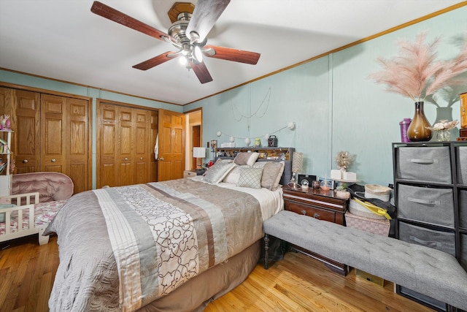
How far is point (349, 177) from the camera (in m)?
2.158
